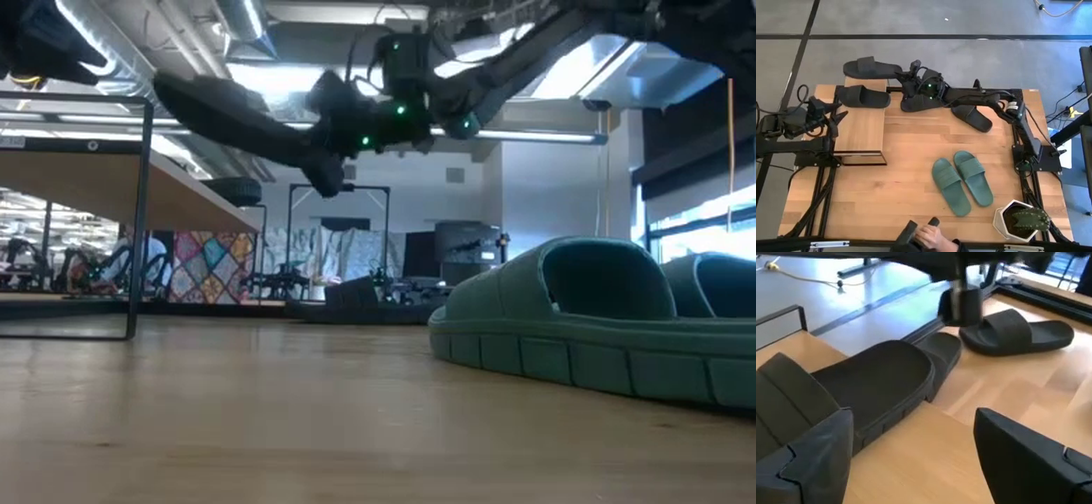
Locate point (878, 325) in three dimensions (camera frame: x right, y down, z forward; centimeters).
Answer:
(-35.0, -40.0, 230.0)

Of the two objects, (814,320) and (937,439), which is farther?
(814,320)

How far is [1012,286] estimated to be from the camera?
877 mm

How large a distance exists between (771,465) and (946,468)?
0.20m

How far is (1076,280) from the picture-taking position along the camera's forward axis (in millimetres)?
1078

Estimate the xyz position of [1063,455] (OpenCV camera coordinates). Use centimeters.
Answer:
(3.1, 1.8, 7.5)

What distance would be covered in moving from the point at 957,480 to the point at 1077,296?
2.648 feet

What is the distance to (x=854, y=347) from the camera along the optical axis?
202.4 centimetres

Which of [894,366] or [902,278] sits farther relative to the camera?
[902,278]

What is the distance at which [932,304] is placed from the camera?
2.68 meters

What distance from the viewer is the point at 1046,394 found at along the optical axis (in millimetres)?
555

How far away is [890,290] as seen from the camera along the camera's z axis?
2828mm

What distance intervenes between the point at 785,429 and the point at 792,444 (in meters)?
0.13

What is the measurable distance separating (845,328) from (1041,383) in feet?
6.08

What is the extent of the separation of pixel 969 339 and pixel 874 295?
223.1cm

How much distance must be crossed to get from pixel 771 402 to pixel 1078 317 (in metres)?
0.78

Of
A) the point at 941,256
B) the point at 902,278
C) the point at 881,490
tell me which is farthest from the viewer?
the point at 902,278

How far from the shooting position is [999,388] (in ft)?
1.80

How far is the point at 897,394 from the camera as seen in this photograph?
26.9 cm

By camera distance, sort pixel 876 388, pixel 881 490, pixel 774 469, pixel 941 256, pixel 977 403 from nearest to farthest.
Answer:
pixel 774 469 < pixel 881 490 < pixel 876 388 < pixel 941 256 < pixel 977 403

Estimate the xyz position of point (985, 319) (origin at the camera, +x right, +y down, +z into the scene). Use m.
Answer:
(0.121, -0.118, 0.640)

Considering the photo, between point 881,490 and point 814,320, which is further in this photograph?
point 814,320

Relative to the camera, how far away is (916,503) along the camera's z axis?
0.22 metres
